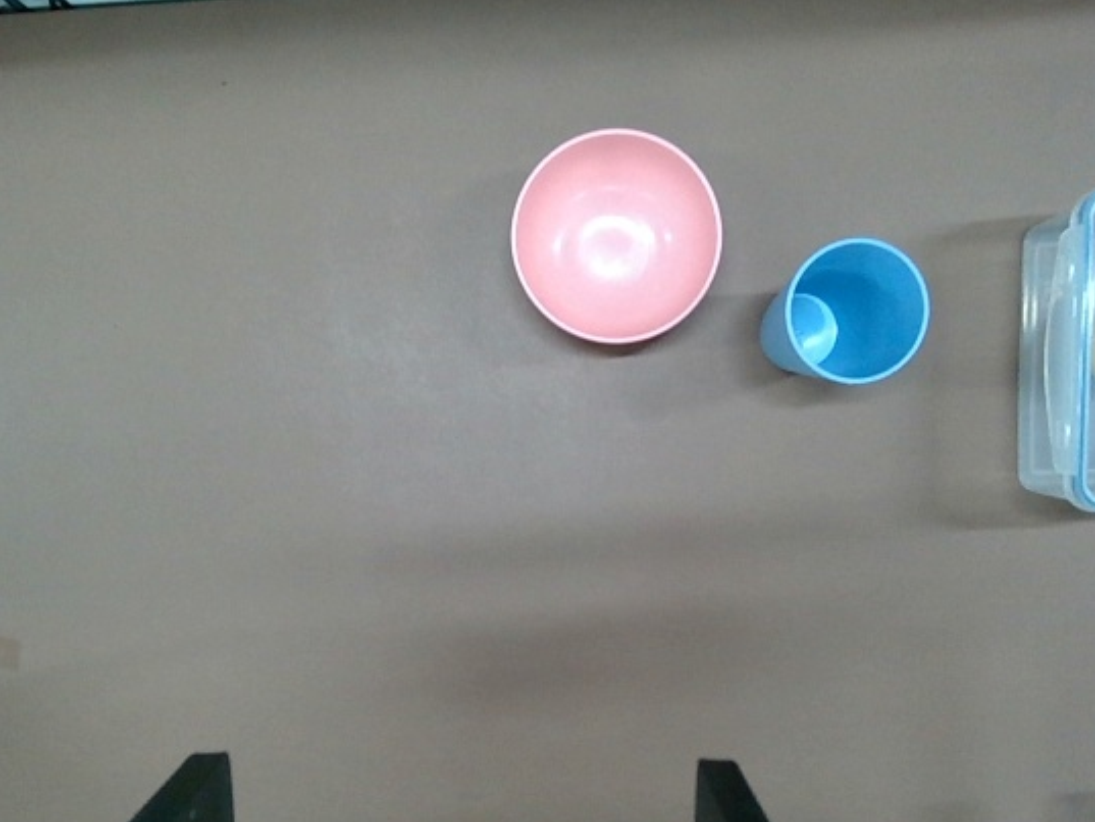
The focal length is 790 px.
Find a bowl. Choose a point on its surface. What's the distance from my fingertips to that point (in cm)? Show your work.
Where the fingertips would meet: at (471, 776), depth ≈ 16.4 cm
Bowl: at (614, 215), depth ≈ 54.7 cm
Ahead = object depth - fingertip depth = 54.7 - 16.4 = 38.3 cm
Right of the fingertips ≈ 7.4 cm
Down from the fingertips ≈ -25.0 cm
Total distance = √(ahead² + right² + down²) = √(38.3² + 7.4² + (-25.0)²) = 46.3 cm
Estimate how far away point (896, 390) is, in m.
0.566
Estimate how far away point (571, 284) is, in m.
0.551
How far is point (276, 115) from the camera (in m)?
0.561
